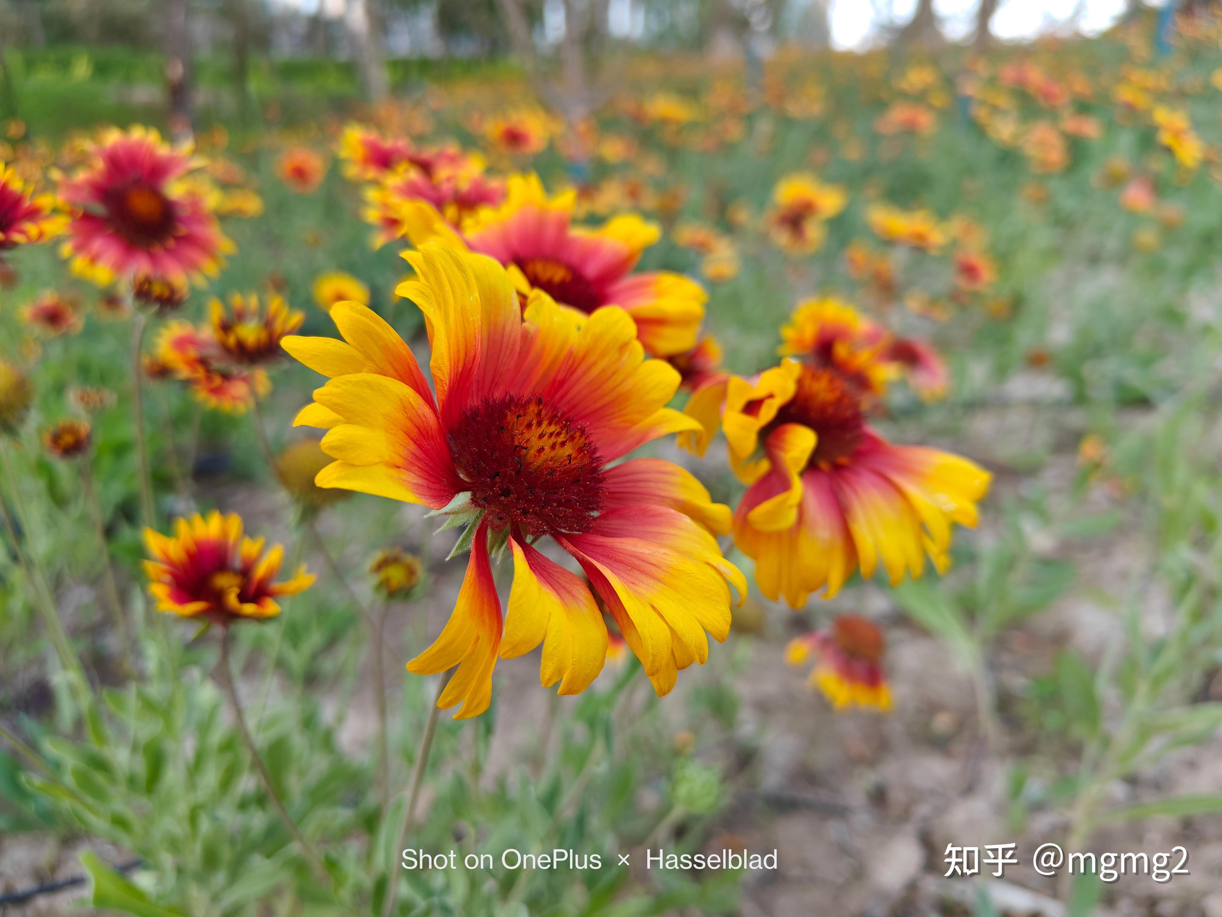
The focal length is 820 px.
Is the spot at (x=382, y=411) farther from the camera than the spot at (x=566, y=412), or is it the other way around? The spot at (x=566, y=412).
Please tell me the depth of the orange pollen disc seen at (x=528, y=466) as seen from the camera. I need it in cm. The depth is 11.8 centimeters.
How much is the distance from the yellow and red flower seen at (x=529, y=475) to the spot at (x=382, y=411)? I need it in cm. Roughly 2.6 centimeters in a straight line.
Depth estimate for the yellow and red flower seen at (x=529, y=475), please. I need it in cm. Around 11.8 centimeters.
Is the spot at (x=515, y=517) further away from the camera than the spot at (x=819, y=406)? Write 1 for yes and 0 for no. 0
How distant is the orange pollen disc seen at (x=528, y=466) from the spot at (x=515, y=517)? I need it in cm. About 0.8 centimeters apart.
